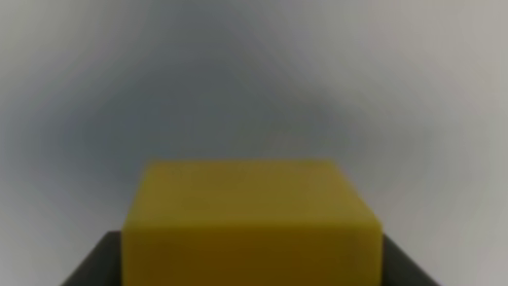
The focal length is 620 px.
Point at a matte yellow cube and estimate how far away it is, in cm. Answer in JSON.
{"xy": [248, 252], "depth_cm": 10.1}
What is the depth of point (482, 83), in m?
0.196
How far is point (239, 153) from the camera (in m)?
0.202
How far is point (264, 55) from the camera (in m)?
0.197
